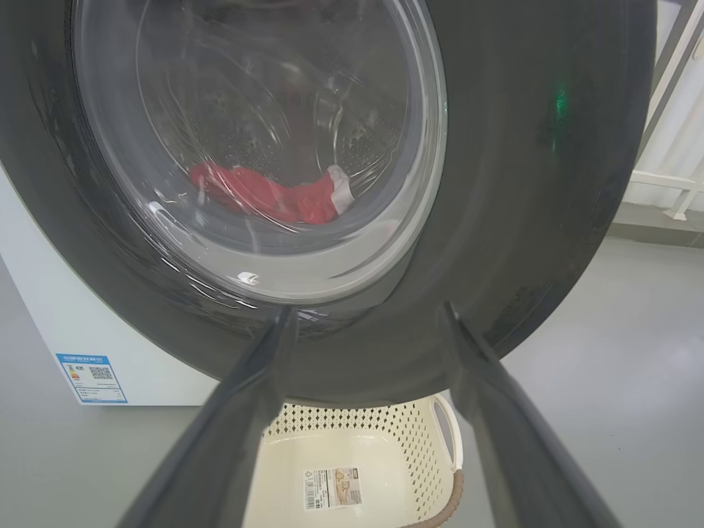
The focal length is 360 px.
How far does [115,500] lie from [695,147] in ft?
6.79

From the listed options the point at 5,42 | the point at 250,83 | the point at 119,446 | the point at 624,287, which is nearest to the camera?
the point at 5,42

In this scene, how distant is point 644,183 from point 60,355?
77.20 inches

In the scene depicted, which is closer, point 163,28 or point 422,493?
point 163,28

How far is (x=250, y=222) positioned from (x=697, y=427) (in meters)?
0.92

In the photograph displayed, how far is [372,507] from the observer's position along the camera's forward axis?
47.6 centimetres

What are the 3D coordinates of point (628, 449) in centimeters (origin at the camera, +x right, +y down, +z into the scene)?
(49.9, 33.5, 59.2)

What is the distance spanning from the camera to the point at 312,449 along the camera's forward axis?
54.0 cm

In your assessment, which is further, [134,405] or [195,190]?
[134,405]

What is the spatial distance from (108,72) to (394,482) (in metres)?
0.60

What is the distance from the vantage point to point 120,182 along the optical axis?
1.201 ft

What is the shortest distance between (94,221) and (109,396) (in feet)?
1.07

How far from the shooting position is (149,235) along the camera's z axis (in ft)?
1.24

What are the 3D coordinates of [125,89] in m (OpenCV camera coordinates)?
(-0.213, -0.164, 0.347)

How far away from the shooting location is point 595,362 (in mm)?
772

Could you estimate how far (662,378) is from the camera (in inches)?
29.41

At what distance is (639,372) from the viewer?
760 mm

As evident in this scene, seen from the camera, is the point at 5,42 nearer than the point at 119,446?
Yes

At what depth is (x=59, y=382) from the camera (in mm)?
600

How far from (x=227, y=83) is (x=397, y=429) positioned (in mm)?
521

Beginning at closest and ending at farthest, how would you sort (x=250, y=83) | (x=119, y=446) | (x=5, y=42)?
(x=5, y=42), (x=250, y=83), (x=119, y=446)

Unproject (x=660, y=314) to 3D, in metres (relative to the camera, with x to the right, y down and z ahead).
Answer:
(0.884, 0.143, 0.959)

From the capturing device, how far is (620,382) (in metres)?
0.73
